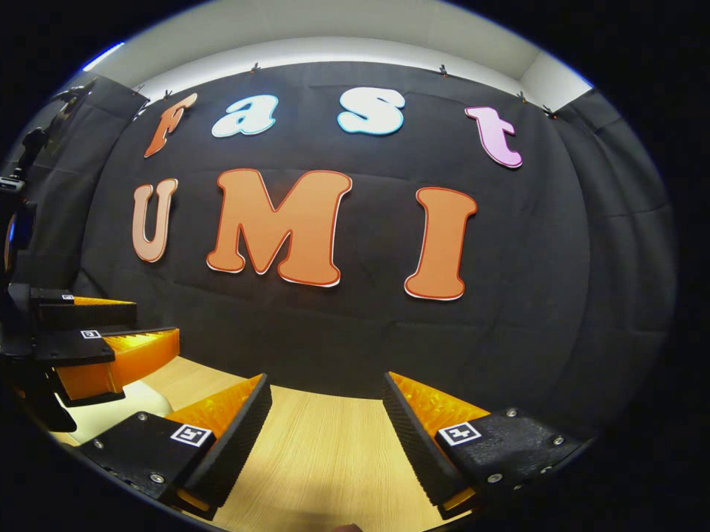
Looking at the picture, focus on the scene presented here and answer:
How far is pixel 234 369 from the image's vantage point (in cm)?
59.9

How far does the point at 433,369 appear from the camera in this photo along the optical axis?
1.909 feet

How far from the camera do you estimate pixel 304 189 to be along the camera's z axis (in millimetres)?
556

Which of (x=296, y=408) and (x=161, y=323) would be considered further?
(x=161, y=323)

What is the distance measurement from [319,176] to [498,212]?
48.6 centimetres

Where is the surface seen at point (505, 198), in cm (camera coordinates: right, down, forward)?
(42.8, -21.4, 54.3)

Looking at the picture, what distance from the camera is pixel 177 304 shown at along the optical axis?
584 mm

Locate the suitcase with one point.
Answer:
(106, 414)

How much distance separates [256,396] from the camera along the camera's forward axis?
102 millimetres

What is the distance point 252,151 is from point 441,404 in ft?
2.395

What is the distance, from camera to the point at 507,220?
0.546m

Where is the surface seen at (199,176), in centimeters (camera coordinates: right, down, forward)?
(-46.1, -32.0, 56.1)

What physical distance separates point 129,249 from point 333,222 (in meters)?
0.778

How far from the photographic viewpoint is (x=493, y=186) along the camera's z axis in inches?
21.39

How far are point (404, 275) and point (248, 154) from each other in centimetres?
57.2

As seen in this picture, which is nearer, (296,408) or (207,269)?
(296,408)

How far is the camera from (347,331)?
57.8cm
